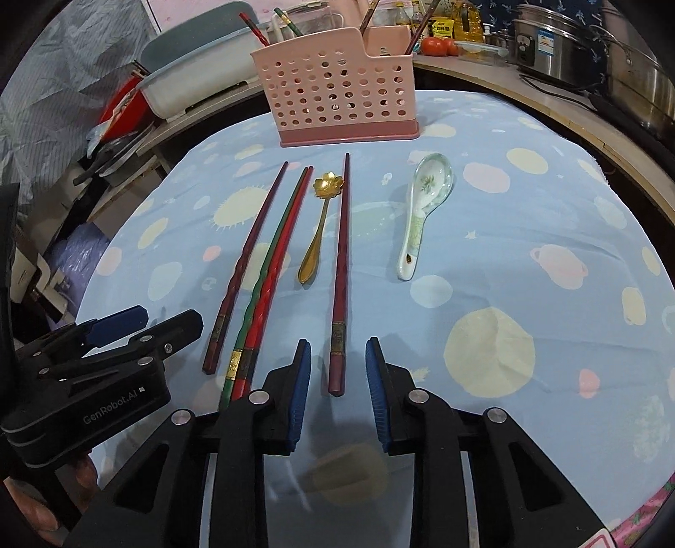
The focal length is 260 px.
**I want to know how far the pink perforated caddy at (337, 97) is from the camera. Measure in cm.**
24cm.

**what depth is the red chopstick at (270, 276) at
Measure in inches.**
7in.

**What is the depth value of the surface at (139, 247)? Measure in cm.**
26cm.

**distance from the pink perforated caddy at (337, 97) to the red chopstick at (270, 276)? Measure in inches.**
9in.

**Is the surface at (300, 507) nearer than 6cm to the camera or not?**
No.

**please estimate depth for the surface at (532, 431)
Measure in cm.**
9cm.

